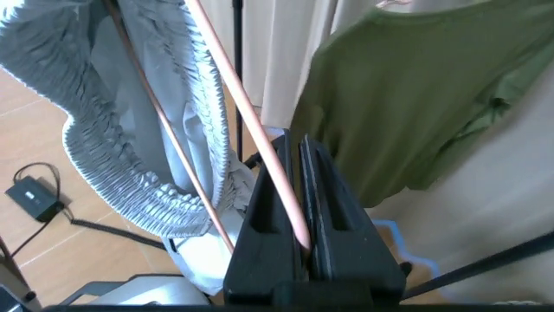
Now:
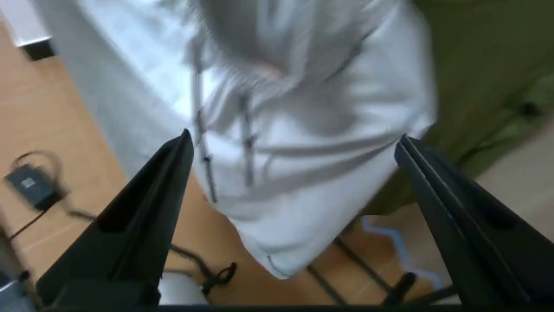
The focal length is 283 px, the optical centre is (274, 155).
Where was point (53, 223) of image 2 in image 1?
[58, 232]
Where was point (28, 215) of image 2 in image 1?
[33, 227]
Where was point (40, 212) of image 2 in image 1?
[43, 223]
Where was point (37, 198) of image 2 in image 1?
[39, 209]
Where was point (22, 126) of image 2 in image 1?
[20, 138]
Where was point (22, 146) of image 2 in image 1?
[20, 158]
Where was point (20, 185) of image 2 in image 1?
[23, 197]
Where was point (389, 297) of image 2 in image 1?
hidden
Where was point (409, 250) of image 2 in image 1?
[405, 239]
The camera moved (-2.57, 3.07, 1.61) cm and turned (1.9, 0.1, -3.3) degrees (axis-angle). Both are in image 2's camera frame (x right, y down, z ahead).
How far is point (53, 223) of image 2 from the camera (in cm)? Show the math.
Match in image 1: (58, 232)
Lens distortion: small
With the camera's turn undone = (58, 232) rotated by (-1.9, -0.1, 3.3) degrees = (51, 230)
Shift in y = 230 - 223 = 7 px, too small to triangulate
Estimated depth ≈ 103.3 cm
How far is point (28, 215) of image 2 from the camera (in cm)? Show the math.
Match in image 1: (33, 227)
Lens distortion: small
With the camera's turn undone = (33, 227) rotated by (-1.9, -0.1, 3.3) degrees = (26, 223)
Shift in y = 223 - 215 = 8 px, too small to triangulate
Estimated depth ≈ 104.1 cm
